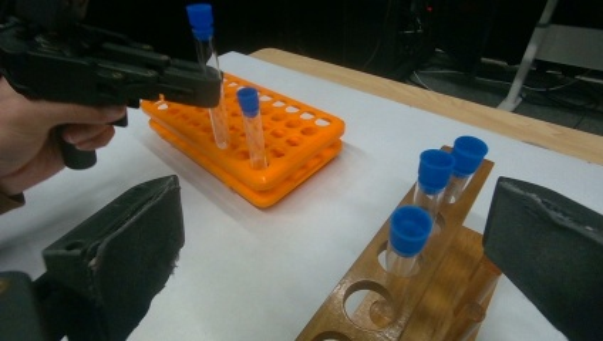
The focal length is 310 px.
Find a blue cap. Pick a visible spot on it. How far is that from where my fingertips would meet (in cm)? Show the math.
Where the fingertips would meet: at (325, 193), depth ≈ 11.2 cm
Blue cap: at (411, 222), depth ≈ 12.5 cm
Ahead = object depth - fingertip depth = 12.5 - 11.2 = 1.3 cm
Right of the fingertips ≈ 3.6 cm
Down from the fingertips ≈ 1.3 cm
Distance = sqrt(ahead^2 + right^2 + down^2) = sqrt(1.3^2 + 3.6^2 + 1.3^2) = 4.0 cm
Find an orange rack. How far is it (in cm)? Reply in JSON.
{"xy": [302, 131], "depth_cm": 31.8}
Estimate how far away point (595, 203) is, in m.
0.278
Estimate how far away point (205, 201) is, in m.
0.317
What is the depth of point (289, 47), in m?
1.623
